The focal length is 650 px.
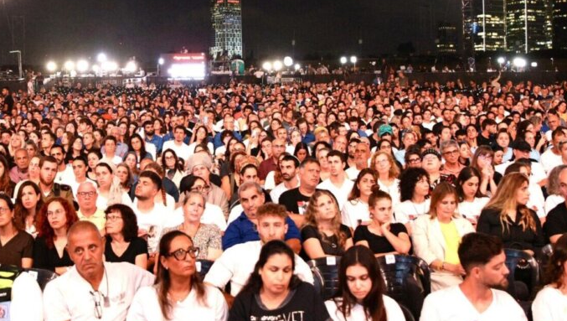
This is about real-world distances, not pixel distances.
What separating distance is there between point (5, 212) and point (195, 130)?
7227mm

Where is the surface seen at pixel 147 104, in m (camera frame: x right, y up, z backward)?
(-5.14, 2.12, -24.11)

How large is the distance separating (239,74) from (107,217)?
192ft

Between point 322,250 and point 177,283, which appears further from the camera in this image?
point 322,250

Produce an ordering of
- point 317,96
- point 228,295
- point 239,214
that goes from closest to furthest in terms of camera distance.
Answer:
1. point 228,295
2. point 239,214
3. point 317,96

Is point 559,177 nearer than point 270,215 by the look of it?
No

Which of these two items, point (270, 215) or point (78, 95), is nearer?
point (270, 215)

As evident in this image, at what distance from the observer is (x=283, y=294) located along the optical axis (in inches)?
160

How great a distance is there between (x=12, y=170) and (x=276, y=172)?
3.83m

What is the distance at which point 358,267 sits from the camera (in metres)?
4.04

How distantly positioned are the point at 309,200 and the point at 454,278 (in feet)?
5.71

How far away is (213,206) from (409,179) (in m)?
2.00

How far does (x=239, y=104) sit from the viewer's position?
69.7ft

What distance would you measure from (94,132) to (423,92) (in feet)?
55.0

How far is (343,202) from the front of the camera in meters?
7.00

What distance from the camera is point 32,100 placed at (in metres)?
27.9

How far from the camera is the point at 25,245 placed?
540 centimetres

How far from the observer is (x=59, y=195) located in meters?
6.28

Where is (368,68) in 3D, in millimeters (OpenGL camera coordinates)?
(9427, 10372, -73887)

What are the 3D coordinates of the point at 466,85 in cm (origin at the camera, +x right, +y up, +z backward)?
(1036, 423, -3768)

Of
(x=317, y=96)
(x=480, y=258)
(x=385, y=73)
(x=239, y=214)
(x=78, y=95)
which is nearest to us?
(x=480, y=258)

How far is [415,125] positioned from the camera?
1364 centimetres

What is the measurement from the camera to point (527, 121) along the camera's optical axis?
40.7 ft
